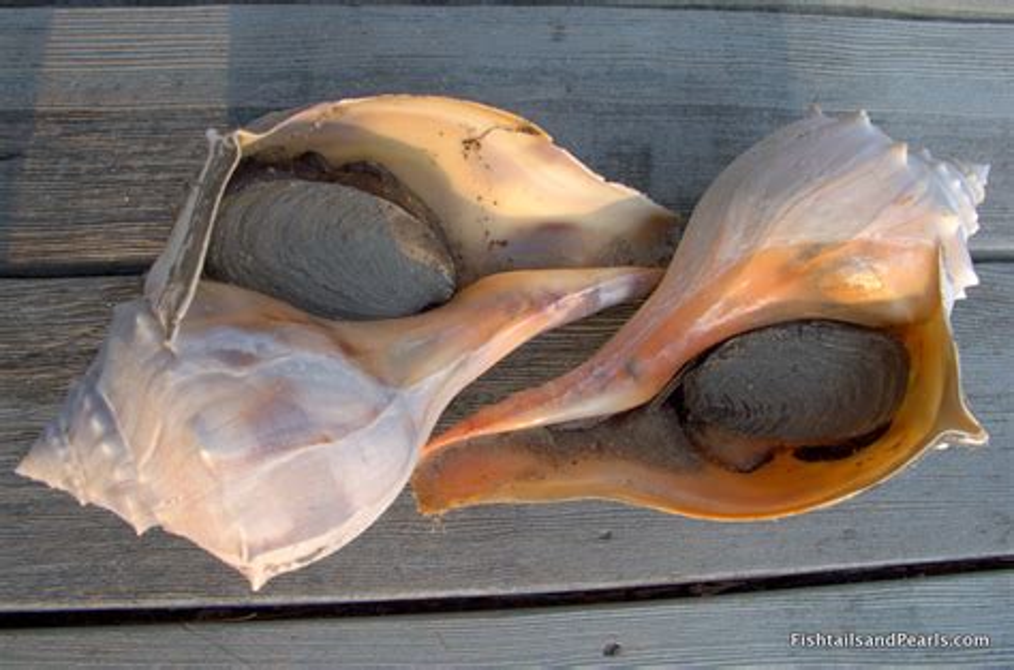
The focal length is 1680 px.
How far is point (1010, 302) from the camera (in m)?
0.60
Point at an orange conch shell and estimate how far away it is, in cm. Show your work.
Location: (741, 283)
Opposite edges: (424, 510), (985, 180)
Apparent span = sqrt((985 - 424)^2 + (510 - 180)^2) = 651 px
Real span: about 20.0 cm
Depth = focal length * real span / apparent span = 1680 * 20.0 / 651 = 51.6 cm
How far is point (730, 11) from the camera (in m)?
0.60
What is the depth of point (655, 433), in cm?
55.5
